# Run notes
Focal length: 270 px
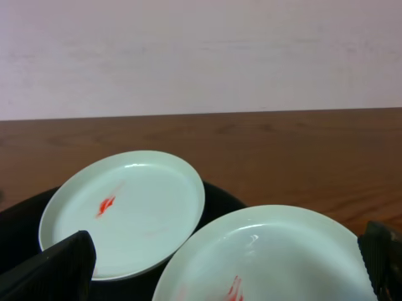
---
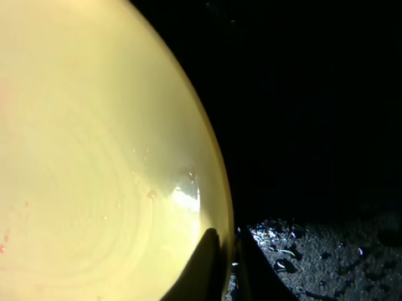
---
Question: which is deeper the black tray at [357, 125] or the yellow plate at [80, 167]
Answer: the yellow plate

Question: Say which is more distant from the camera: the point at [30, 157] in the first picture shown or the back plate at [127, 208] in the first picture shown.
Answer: the point at [30, 157] in the first picture shown

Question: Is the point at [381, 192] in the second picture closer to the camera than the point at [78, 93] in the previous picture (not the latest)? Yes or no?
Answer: yes

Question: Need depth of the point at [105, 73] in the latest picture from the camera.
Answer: 10.6 cm

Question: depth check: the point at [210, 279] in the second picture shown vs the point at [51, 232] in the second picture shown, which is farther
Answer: the point at [51, 232] in the second picture shown

